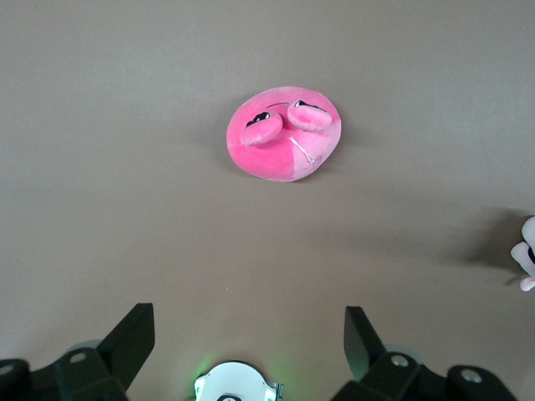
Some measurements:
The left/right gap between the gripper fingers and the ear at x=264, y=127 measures 3 mm right.
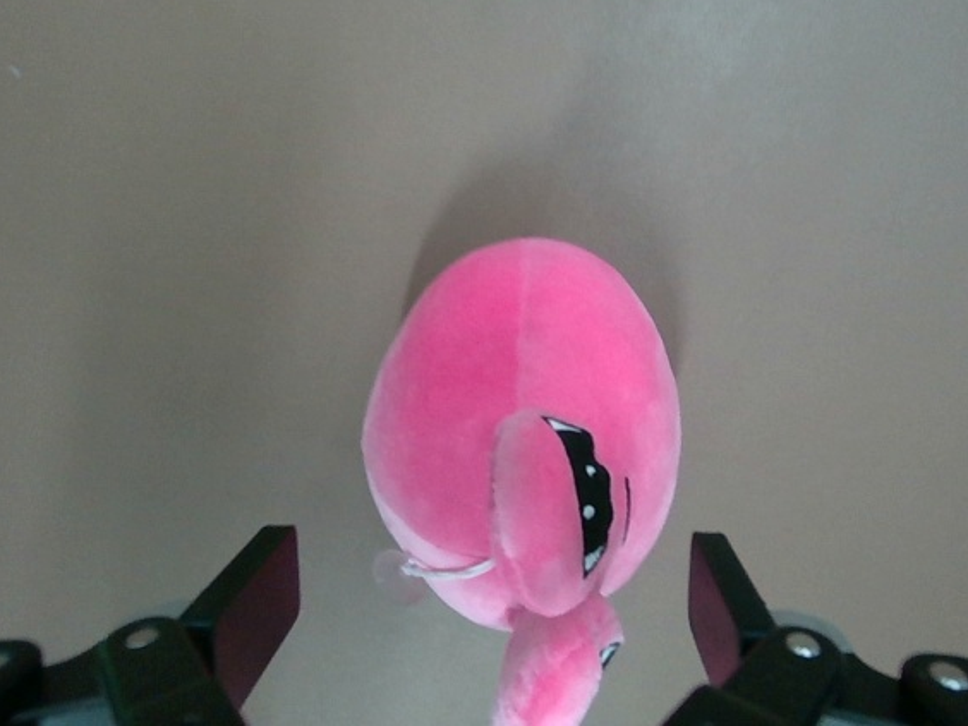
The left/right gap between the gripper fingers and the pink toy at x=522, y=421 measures 5 mm right.
